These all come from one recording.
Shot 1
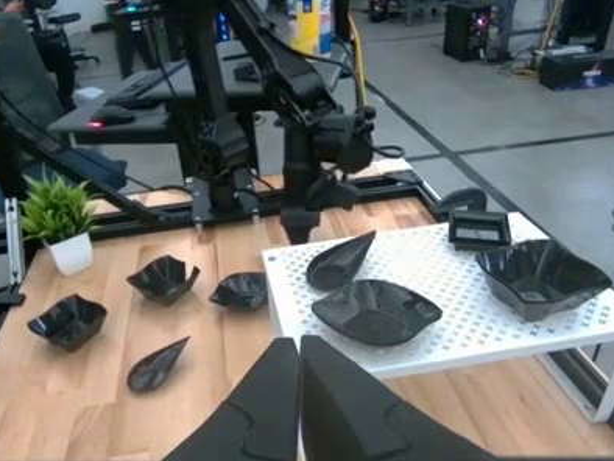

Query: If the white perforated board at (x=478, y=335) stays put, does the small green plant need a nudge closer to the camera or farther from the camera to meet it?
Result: closer
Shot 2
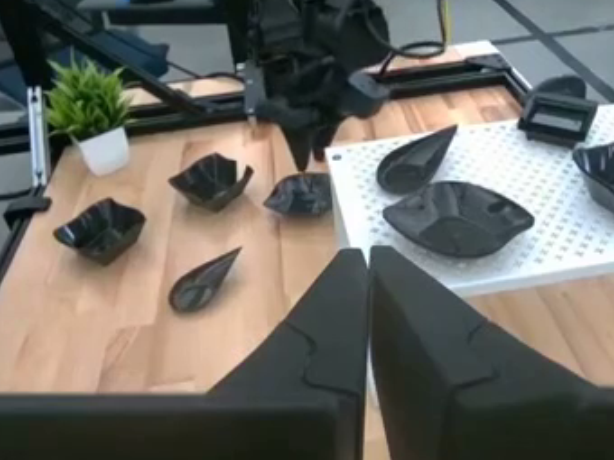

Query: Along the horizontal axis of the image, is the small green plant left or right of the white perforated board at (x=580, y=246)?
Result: left
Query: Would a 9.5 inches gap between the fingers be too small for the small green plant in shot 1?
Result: no
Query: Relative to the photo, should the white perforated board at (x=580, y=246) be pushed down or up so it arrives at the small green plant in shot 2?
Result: up
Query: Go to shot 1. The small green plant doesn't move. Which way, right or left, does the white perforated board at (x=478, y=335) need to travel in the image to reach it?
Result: left
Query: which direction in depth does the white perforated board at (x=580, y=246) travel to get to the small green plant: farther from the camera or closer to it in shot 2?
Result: farther
